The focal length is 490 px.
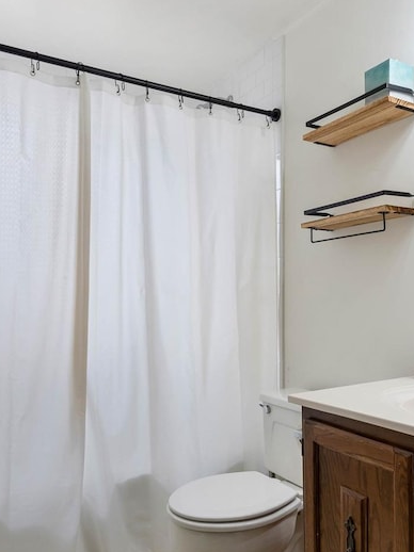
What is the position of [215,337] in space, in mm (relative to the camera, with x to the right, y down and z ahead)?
(41, 279, 2210)

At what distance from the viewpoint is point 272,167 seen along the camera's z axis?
2328 millimetres

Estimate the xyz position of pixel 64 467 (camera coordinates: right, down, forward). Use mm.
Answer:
(-543, 739, 1910)

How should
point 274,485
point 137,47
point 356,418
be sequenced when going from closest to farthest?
1. point 356,418
2. point 274,485
3. point 137,47

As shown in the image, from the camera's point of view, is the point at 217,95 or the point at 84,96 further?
the point at 217,95

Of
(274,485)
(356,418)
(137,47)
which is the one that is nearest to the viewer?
(356,418)

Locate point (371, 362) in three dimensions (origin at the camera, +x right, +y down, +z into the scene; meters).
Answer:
(0.60, 0.32, 1.73)

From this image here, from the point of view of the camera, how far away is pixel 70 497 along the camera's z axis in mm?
1908

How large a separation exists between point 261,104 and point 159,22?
0.59m

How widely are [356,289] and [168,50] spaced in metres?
1.51

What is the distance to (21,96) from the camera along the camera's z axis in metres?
1.89

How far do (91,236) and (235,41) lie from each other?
1.18 metres

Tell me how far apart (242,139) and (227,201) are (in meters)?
0.31

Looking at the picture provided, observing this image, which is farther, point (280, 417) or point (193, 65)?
point (193, 65)

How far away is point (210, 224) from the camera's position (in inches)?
87.8

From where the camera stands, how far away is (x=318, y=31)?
205 cm

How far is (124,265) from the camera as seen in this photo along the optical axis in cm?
207

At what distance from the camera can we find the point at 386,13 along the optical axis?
1.71 m

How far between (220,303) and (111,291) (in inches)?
19.3

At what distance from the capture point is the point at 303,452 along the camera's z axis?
1.27m

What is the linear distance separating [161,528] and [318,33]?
86.1 inches

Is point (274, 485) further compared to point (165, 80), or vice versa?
point (165, 80)

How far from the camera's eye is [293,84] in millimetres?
2207
